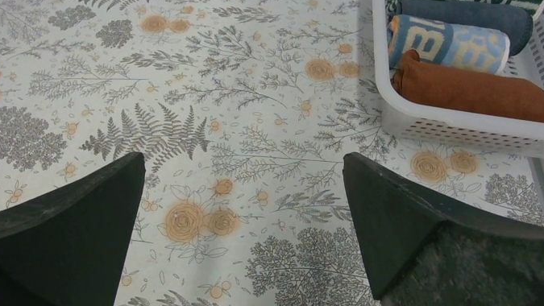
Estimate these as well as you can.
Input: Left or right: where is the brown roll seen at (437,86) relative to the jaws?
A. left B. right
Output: B
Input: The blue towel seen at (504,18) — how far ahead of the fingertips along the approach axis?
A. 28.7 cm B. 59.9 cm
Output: A
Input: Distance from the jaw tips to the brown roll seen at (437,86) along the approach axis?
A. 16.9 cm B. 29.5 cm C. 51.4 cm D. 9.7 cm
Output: A
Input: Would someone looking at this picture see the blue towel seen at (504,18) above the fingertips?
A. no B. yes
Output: B
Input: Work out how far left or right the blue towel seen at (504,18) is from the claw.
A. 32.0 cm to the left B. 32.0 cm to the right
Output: B
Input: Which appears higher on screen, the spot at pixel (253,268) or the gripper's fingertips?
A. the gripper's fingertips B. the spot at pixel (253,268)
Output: A
